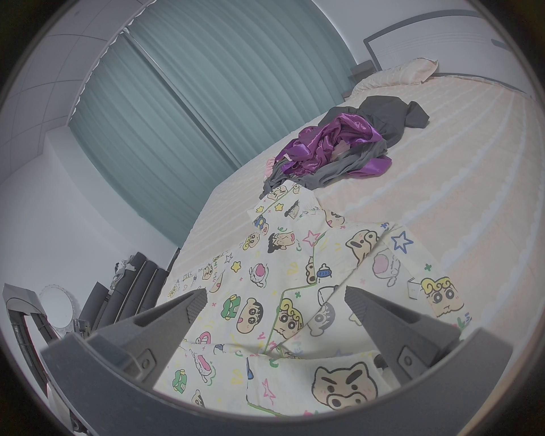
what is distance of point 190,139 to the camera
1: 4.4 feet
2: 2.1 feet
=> 1
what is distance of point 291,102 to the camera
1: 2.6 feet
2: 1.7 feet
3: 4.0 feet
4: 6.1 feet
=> 3
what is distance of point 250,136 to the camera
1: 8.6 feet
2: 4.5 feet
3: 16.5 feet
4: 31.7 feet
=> 2
